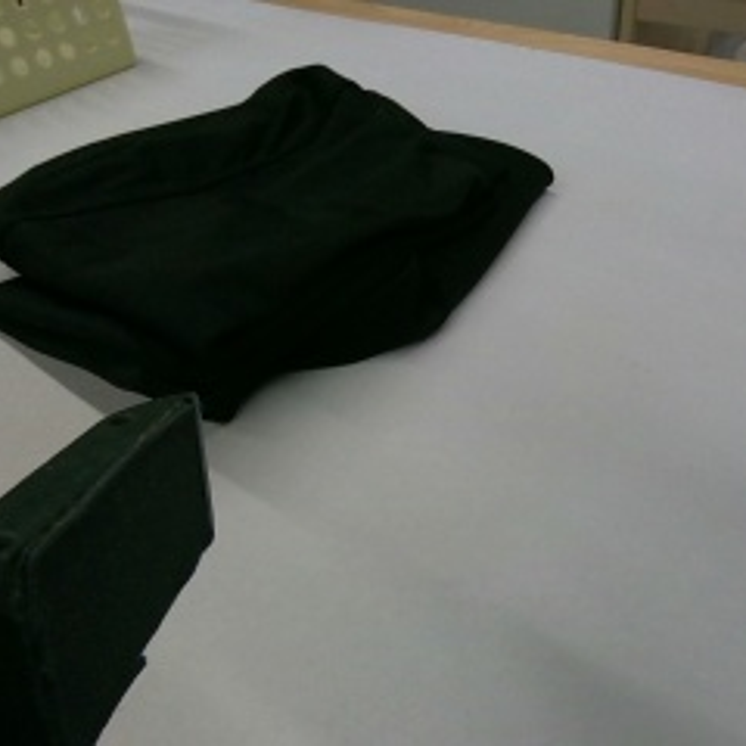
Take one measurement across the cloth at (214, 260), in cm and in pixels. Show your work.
True size: about 19.6 cm
Endpoints: (18, 334), (513, 149)
Size in the image = sqrt((513 - 18)^2 + (334 - 149)^2) = 528 px
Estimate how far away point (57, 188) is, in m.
0.250
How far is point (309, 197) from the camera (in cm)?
25.1
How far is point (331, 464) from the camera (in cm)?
18.4
